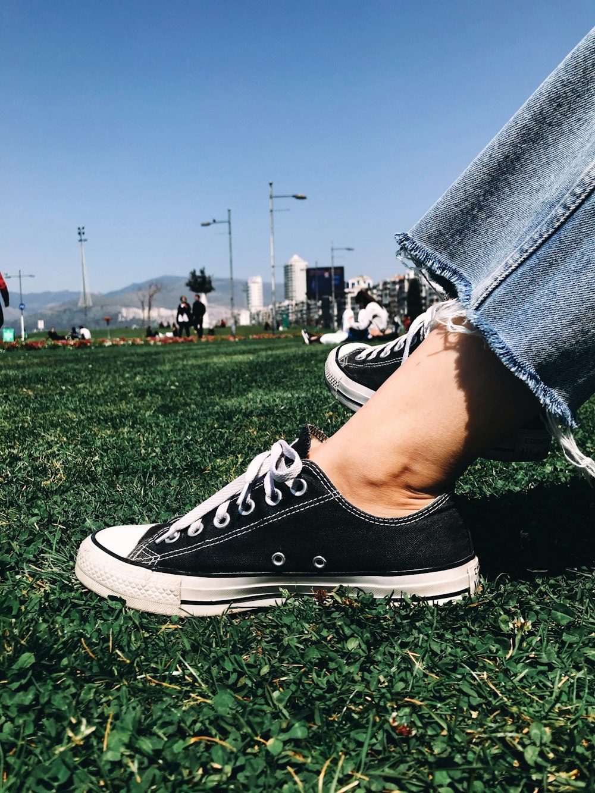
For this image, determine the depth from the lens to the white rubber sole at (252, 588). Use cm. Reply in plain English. The distance from the camera to the white rubber sole at (252, 588) is 51.9 centimetres.
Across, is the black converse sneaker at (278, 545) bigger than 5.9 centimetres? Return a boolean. True
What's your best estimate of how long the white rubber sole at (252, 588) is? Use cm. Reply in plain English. Taking its longest dimension, the white rubber sole at (252, 588) measures about 26.4 centimetres.
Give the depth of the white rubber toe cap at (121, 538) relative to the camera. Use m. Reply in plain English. From the lens, the white rubber toe cap at (121, 538) is about 0.544 metres away.
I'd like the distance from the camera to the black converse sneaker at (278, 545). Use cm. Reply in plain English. The distance between the lens and the black converse sneaker at (278, 545) is 51.5 centimetres.
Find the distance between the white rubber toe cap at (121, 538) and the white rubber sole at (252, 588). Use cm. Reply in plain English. Going straight from the white rubber toe cap at (121, 538) to the white rubber sole at (252, 588) covers 10.2 centimetres.
